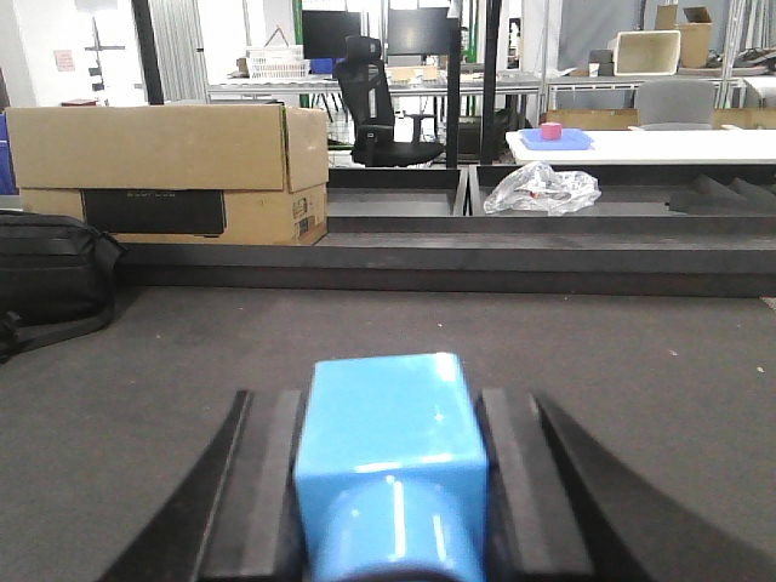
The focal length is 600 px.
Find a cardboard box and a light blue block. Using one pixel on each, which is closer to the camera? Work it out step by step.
Cardboard box: at (216, 175), depth: about 94.3 cm
Light blue block: at (392, 467), depth: about 8.8 cm
Depths: 8.8 < 94.3
Closer to the camera: light blue block
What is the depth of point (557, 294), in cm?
92.1
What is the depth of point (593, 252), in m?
0.883
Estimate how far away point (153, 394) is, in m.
0.714
